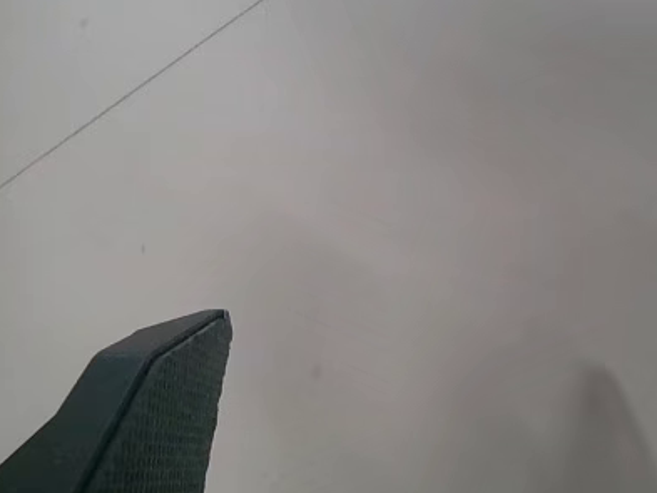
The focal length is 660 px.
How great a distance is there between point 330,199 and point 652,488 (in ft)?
0.274

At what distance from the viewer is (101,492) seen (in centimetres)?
6.1

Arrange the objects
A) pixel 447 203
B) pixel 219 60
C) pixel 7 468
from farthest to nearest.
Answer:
pixel 219 60 → pixel 447 203 → pixel 7 468

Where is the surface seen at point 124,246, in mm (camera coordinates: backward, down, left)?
(-152, 0, 45)

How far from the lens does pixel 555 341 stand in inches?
4.42

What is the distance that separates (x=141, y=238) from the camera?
0.498 feet

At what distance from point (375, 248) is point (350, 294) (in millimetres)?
12

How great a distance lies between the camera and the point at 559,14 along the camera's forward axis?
0.155 meters

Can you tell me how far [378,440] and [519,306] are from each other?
1.39 inches

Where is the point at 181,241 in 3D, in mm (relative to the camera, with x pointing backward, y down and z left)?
(-147, -1, 32)

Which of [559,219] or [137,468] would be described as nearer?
[137,468]

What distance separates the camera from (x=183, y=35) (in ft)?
0.617

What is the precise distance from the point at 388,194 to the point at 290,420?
0.172ft

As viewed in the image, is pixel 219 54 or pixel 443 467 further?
pixel 219 54

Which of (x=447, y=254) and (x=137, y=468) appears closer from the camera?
(x=137, y=468)

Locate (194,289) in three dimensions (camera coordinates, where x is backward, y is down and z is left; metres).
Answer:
(-0.137, 0.009, 0.027)

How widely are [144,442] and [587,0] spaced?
0.142 metres

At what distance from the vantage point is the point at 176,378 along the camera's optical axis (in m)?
0.081

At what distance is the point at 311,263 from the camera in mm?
134

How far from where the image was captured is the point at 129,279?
0.476 feet

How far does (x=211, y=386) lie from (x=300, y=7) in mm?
122

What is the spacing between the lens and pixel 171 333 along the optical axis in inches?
3.49

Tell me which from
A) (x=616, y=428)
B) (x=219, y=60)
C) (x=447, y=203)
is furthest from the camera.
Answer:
(x=219, y=60)
